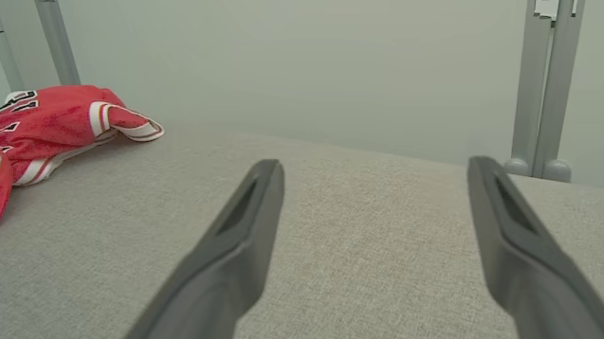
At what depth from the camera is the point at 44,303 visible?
316 mm

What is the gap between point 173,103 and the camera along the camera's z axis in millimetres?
913

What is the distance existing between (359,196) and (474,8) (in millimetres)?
364

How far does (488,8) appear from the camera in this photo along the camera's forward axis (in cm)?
58.4

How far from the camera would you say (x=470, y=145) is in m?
0.684

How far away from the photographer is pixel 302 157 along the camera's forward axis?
18.09 inches

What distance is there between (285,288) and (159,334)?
9.18 inches

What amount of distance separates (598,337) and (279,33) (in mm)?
725

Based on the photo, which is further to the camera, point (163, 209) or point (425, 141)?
point (425, 141)

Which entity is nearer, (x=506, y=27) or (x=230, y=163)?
(x=230, y=163)

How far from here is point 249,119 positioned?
849 mm

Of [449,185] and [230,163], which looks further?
[230,163]

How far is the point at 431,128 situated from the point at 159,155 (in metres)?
0.405

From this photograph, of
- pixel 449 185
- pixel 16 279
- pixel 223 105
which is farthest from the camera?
pixel 223 105

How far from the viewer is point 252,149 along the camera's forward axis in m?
0.493

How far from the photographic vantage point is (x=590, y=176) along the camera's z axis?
62.7 centimetres

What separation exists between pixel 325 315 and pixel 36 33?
891mm

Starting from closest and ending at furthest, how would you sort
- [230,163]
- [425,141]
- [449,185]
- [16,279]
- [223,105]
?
[16,279]
[449,185]
[230,163]
[425,141]
[223,105]

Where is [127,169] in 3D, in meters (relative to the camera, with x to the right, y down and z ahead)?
(-0.164, 0.000, 0.467)

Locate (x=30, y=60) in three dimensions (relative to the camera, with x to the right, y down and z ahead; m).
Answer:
(-0.507, -0.208, 0.920)

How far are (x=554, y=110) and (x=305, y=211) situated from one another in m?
0.437

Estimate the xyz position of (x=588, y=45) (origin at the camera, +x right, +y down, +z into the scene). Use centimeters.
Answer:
(37.0, -15.9, 55.2)

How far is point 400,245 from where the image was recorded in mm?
323
